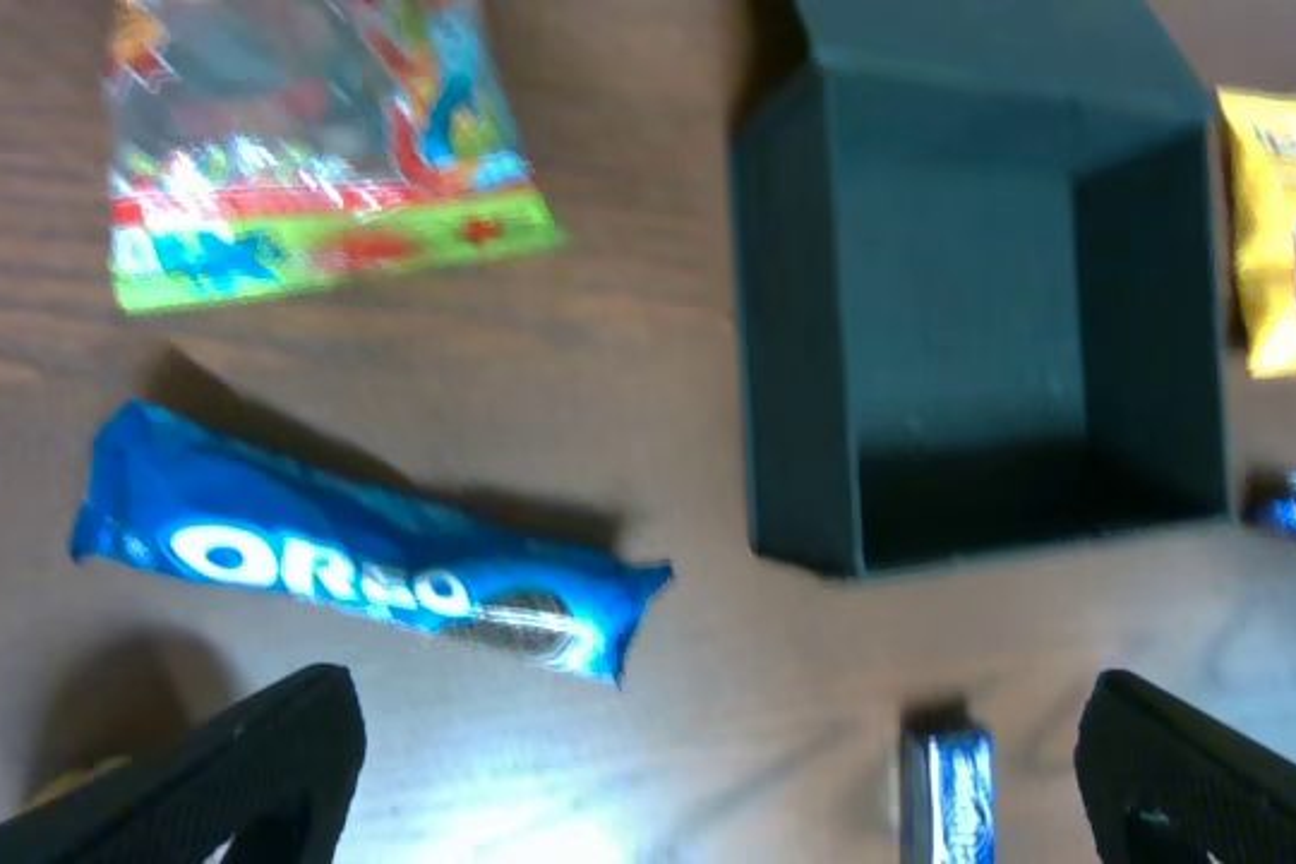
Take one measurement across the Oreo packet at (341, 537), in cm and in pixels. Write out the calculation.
Physical size ~ 17.2 cm
Opposite edges: (89, 476), (641, 611)
Size in pixels = sqrt((641 - 89)**2 + (611 - 476)**2) = 568 px
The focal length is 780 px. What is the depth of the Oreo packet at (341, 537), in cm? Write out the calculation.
Depth = focal length * physical size / size in pixels = 780 * 17.2 / 568 = 23.6 cm
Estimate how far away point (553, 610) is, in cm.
26.5
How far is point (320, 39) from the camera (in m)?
0.25
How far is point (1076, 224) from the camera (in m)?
0.41
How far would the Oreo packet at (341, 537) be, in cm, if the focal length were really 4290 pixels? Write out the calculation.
Depth = focal length * physical size / size in pixels = 4290 * 17.2 / 568 = 129.9 cm
